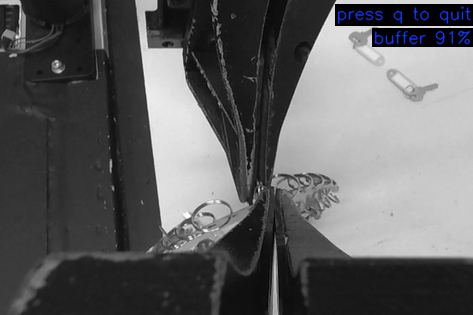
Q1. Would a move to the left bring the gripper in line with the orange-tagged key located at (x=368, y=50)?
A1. nope

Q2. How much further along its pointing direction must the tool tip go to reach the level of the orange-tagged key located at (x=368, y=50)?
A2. approximately 32.9cm

